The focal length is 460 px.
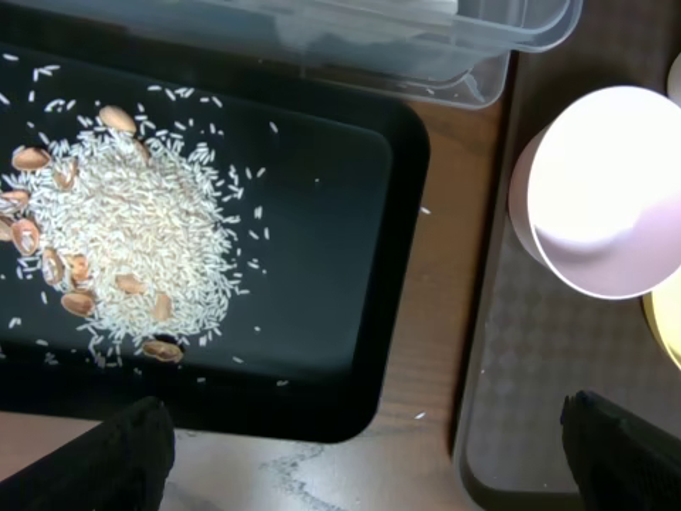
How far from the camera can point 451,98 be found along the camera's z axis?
0.279 m

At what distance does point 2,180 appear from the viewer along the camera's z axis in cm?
25.1

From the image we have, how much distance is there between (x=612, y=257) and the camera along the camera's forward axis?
286mm

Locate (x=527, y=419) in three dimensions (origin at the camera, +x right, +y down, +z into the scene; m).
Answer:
(0.128, 0.112, 0.308)

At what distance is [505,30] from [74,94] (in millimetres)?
220

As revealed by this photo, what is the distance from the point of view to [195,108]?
0.260 metres

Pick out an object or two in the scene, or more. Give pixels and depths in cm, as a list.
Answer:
- black tray (331,213): 27.7 cm

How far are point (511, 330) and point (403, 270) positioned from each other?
0.091 meters

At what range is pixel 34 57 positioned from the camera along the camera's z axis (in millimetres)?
248

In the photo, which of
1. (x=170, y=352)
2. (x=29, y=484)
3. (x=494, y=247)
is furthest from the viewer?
(x=494, y=247)

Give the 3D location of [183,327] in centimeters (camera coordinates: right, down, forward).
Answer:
(-9.0, 4.1, 27.0)

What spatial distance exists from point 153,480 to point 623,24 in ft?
1.168

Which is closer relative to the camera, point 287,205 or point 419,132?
point 419,132

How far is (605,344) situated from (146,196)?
1.019 ft

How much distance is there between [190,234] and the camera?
26.6cm

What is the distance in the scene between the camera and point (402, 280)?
0.883ft

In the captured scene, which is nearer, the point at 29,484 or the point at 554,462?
the point at 29,484

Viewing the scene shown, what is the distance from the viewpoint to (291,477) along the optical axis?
0.292 m
